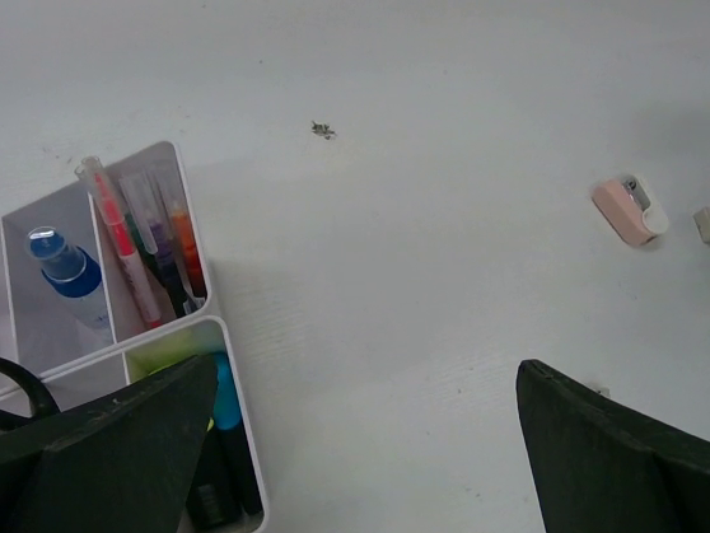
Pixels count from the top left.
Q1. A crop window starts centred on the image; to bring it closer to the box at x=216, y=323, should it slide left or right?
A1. left

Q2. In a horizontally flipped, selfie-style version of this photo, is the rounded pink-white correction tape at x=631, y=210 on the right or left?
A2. left

